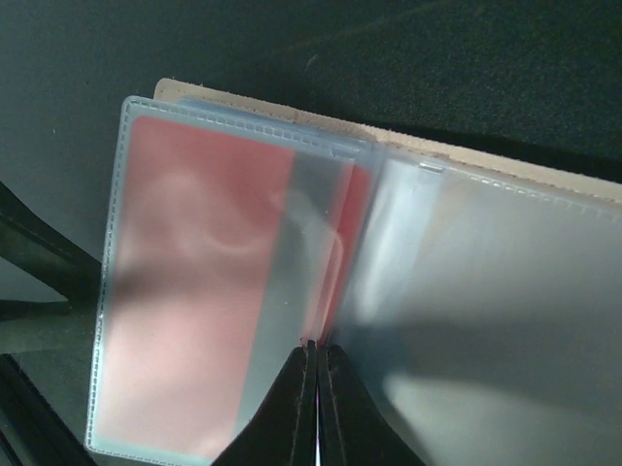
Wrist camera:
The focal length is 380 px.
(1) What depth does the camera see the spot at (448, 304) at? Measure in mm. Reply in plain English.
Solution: Looking through the camera, the spot at (448, 304) is about 77 mm away.
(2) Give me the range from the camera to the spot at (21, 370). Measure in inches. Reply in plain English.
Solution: The spot at (21, 370) appears at a camera distance of 8.5 in.
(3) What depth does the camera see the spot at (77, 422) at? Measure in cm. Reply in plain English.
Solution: From the viewpoint of this photo, the spot at (77, 422) is 18.0 cm away.
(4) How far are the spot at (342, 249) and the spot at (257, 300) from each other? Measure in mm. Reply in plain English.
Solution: The Euclidean distance from the spot at (342, 249) to the spot at (257, 300) measures 24 mm.
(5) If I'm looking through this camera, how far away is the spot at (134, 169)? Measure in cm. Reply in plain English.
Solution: In camera coordinates, the spot at (134, 169) has a depth of 8.4 cm.
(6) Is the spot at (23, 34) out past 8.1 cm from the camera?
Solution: Yes
